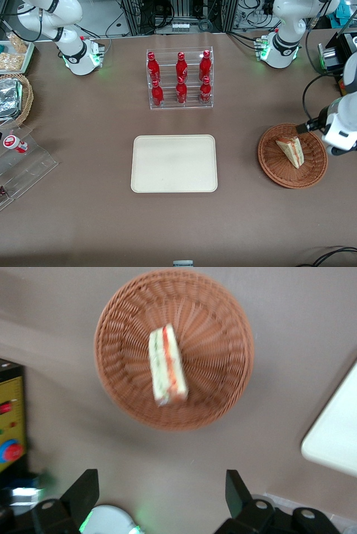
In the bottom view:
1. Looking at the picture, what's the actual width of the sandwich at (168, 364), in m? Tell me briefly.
The breadth of the sandwich at (168, 364) is about 0.054m.
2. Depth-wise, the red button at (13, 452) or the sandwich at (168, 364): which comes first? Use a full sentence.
Of the sandwich at (168, 364) and the red button at (13, 452), the one nearer the lens is the sandwich.
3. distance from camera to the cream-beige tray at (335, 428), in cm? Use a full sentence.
In this image, the depth of the cream-beige tray at (335, 428) is roughly 45.8cm.
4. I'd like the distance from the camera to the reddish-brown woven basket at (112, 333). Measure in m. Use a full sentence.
The range from the camera to the reddish-brown woven basket at (112, 333) is 0.412m.
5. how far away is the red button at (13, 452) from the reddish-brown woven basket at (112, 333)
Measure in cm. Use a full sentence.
The actual distance between the reddish-brown woven basket at (112, 333) and the red button at (13, 452) is close to 38.1cm.
